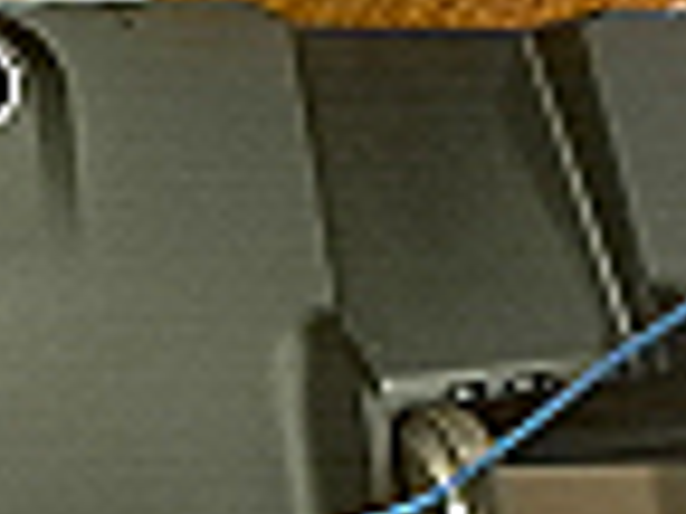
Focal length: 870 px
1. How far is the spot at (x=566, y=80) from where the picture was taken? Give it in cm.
~56.3 cm.
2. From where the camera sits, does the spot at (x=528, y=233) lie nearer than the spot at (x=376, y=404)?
No.
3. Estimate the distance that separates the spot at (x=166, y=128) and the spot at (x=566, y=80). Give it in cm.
~26.6 cm.
